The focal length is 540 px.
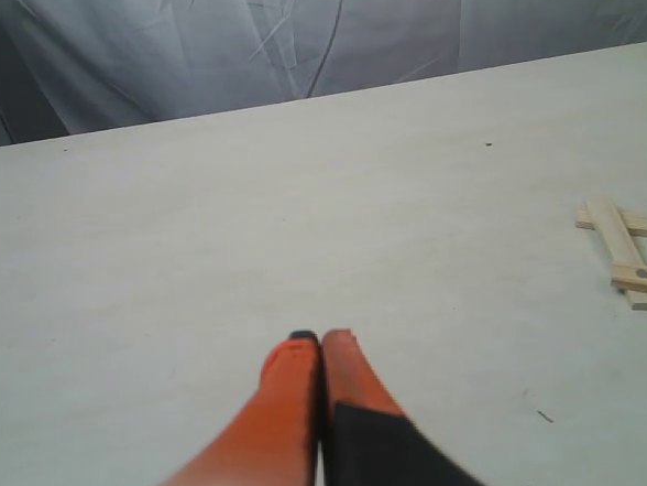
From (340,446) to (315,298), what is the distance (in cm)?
30.4

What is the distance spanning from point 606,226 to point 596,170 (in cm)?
10.1

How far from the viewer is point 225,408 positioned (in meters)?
0.312

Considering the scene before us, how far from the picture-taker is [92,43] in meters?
0.789

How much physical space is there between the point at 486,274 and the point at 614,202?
0.142m

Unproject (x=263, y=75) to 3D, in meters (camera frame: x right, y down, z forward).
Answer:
(-0.090, -0.250, 0.802)

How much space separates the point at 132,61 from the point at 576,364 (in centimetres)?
72.7

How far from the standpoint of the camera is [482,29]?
0.801m

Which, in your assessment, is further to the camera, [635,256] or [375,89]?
[375,89]

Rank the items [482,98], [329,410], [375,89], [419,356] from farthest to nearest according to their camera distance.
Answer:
[375,89], [482,98], [419,356], [329,410]

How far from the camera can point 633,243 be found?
0.382 meters

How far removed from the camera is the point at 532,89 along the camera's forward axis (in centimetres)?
63.2

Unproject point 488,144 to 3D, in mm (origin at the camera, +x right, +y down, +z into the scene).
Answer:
(163, -97, 537)

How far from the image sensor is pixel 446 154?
0.526m

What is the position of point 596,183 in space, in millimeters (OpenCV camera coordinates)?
(230, -50, 462)

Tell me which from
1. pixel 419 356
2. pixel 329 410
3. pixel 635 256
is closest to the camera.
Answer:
pixel 329 410

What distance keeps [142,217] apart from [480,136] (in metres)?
0.340

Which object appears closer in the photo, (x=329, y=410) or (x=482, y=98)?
(x=329, y=410)

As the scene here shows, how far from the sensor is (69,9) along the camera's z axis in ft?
2.471

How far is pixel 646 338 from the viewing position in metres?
0.326

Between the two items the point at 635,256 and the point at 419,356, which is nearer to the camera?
the point at 419,356

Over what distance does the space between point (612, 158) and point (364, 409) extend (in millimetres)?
492

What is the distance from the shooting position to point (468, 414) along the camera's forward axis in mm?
295
